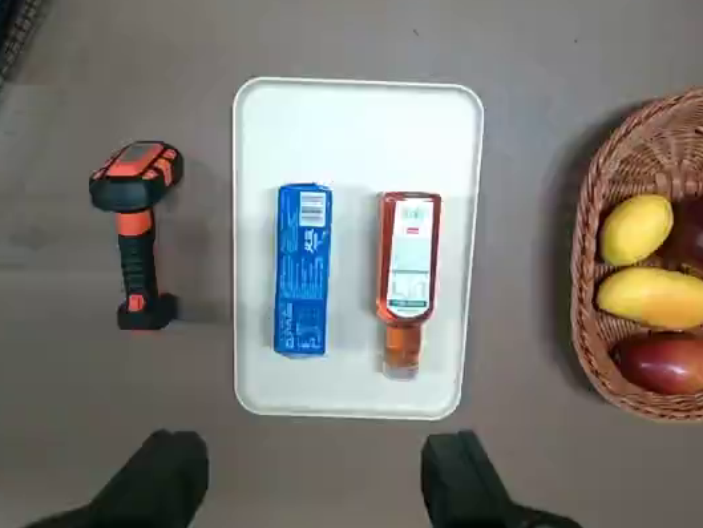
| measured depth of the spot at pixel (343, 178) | 566 millimeters |
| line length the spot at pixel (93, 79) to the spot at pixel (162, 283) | 230 millimeters |
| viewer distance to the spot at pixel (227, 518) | 634 millimeters |
